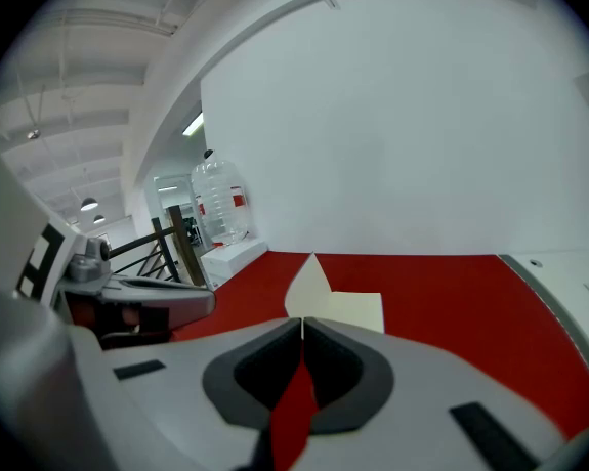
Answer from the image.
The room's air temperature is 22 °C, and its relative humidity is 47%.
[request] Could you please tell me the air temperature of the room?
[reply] The room's air temperature is 22 °C.
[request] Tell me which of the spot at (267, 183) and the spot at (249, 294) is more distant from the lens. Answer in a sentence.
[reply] The spot at (267, 183) is deeper.
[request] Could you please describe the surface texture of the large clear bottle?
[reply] The clear bottle has horizontal ridges around its body.
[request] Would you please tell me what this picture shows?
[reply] A robot gripper with dark fingertips faces a folded cream-coloured piece of paper or card on a red surface, with a white wall, a large clear bottle and a railing behind it.
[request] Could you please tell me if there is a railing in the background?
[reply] Yes, there is.
